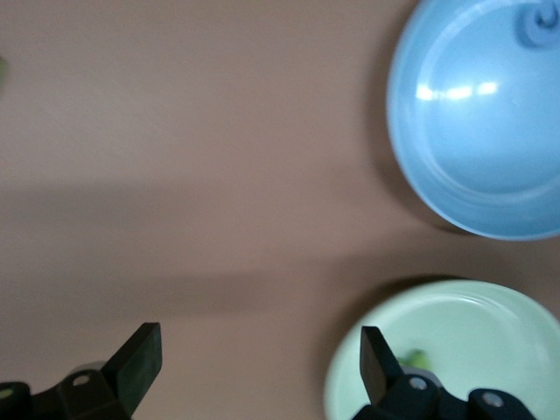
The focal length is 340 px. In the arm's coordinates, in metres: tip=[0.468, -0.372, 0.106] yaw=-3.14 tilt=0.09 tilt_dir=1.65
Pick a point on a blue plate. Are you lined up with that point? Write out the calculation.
Blue plate: pixel (490, 157)
Where the gripper would land: (268, 266)
Offset right in the picture ≈ 0.167 m
Offset up in the picture ≈ 0.085 m
Picture right, in the arm's axes = (cos(yaw), sin(yaw)) = (cos(-3.14), sin(-3.14)) = (-1.000, -0.002)
Picture up, in the arm's axes = (-sin(yaw), cos(yaw)) = (0.002, -1.000)
Move = offset right × picture right + offset up × picture up = 0.167 × (-1.000, -0.002) + 0.085 × (0.002, -1.000) = (-0.167, -0.085) m
Goal = tip + move = (0.468, -0.372) + (-0.167, -0.085) = (0.301, -0.457) m
Distance to move = √((-0.167)² + (-0.085)²) = 0.187 m
Lined up (within 0.02 m)? 0.187 ≥ 0.02, so no
